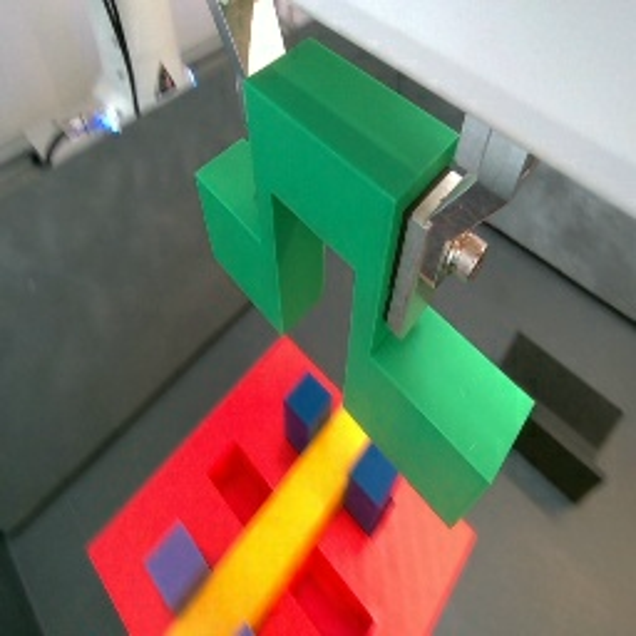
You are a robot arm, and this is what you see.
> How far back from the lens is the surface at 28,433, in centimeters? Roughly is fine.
Approximately 37cm.
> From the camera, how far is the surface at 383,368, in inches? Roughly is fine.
The surface at 383,368 sits about 6in away.
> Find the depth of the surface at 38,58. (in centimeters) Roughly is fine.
Looks like 69cm.
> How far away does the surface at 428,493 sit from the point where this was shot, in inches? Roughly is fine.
The surface at 428,493 sits about 7in away.
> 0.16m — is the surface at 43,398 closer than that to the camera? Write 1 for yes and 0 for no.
0
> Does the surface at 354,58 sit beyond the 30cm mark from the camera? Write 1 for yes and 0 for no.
1
